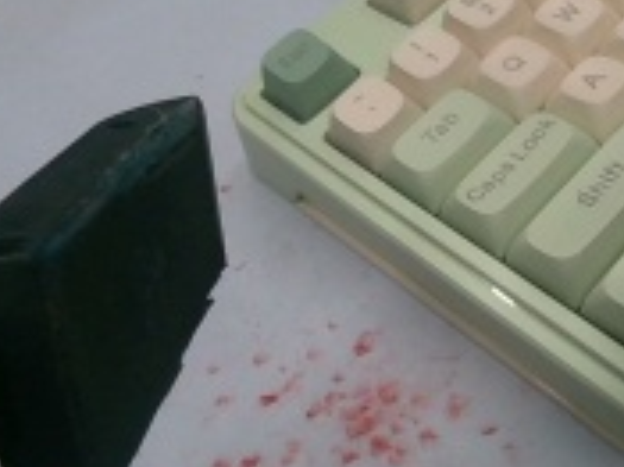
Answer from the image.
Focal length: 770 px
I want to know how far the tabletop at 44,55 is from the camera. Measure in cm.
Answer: Approximately 32.9 cm.
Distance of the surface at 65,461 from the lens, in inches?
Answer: Approximately 3.1 in.
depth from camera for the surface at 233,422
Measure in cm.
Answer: Approximately 18.4 cm.
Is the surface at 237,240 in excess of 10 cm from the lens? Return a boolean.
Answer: True
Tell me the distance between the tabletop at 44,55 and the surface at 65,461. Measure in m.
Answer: Approximately 0.279 m.
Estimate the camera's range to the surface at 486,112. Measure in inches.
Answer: Approximately 6.3 in.
